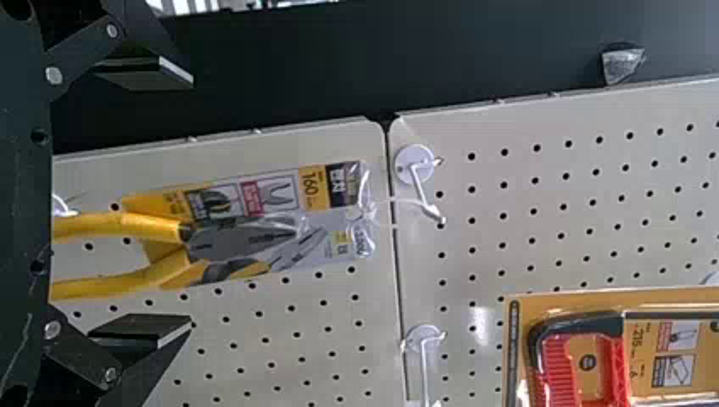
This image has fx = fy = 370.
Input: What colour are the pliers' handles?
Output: The pliers' handles are yellow.
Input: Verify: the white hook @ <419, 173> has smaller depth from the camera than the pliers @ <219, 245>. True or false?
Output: false
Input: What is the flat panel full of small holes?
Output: It is a pegboard.
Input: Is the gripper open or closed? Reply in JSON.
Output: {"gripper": "open"}
